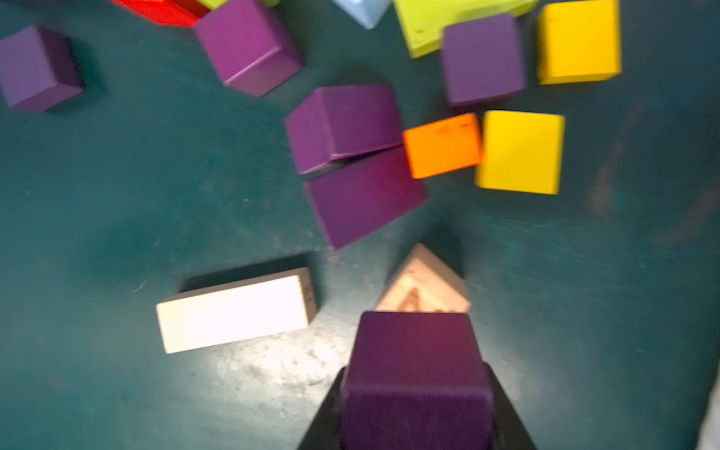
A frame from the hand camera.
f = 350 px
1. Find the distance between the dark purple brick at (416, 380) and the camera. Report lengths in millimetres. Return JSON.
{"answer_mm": 72}
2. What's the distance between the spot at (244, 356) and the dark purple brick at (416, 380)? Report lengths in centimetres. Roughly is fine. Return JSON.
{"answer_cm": 15}
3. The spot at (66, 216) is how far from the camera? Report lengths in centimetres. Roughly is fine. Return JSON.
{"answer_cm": 21}
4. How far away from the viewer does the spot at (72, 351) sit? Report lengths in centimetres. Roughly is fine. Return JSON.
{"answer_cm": 22}
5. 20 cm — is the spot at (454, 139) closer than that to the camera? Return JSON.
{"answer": true}
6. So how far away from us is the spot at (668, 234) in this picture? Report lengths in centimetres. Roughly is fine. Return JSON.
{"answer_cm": 15}
